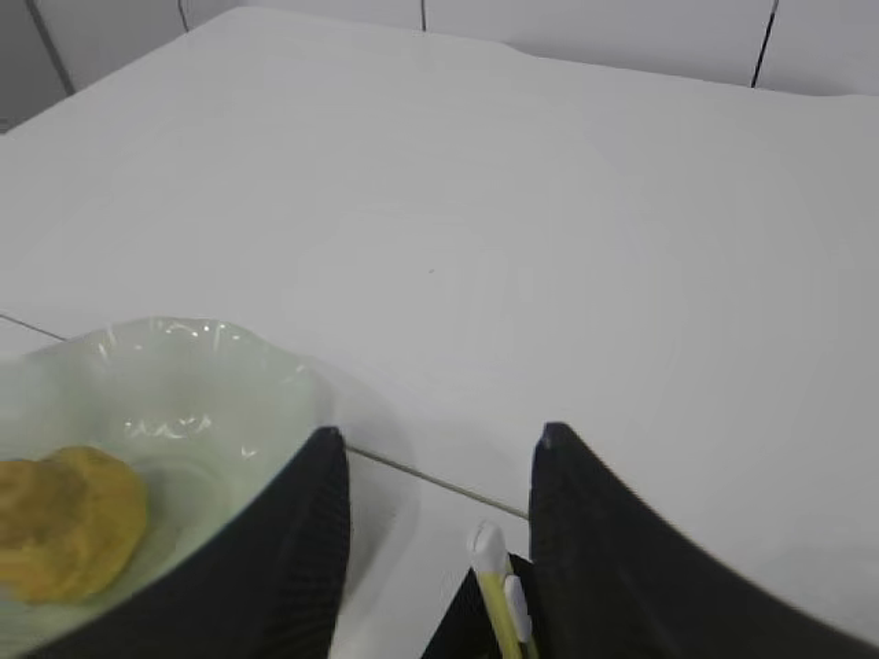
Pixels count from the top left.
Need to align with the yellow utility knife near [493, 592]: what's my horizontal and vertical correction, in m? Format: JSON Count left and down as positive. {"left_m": -0.021, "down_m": 0.111}
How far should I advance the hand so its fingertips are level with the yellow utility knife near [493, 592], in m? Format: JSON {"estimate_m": 0.068}
